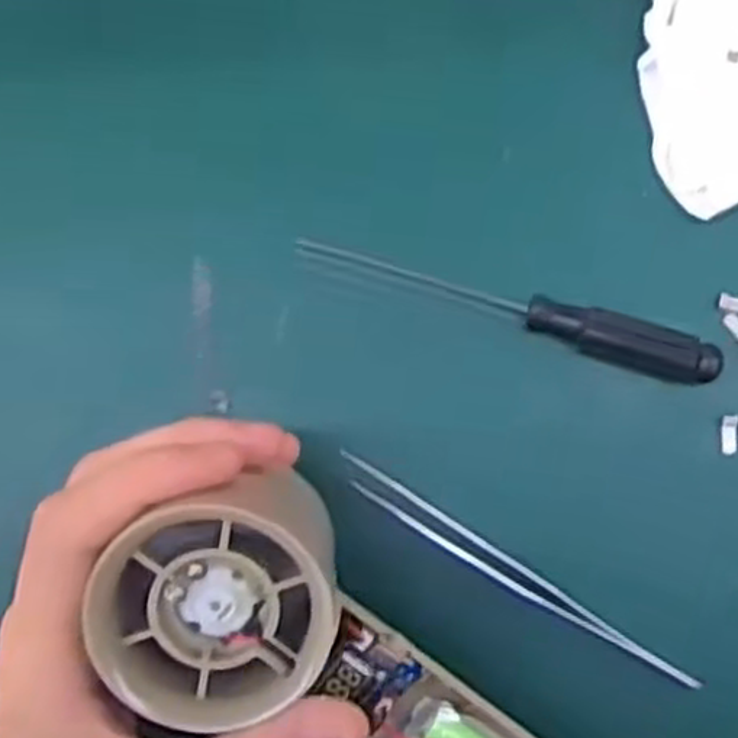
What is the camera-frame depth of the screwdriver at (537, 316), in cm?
32.8
